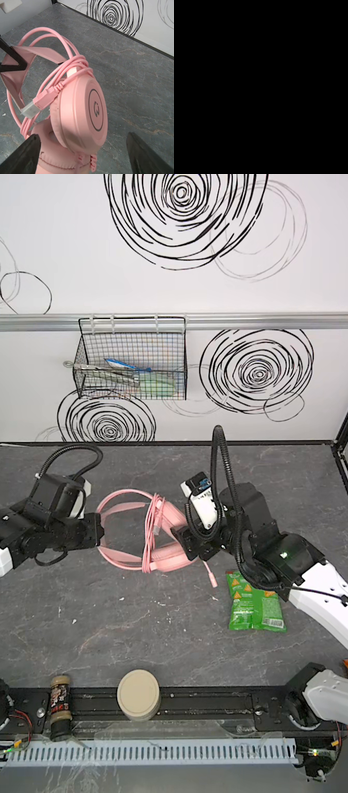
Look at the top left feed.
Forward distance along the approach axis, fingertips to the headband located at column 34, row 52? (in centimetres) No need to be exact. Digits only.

12

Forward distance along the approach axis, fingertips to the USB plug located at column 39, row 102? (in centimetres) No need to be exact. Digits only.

4

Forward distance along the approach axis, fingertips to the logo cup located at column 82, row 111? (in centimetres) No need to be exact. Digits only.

3

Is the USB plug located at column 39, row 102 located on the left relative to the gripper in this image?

yep

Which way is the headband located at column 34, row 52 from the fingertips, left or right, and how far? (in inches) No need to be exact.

left by 3

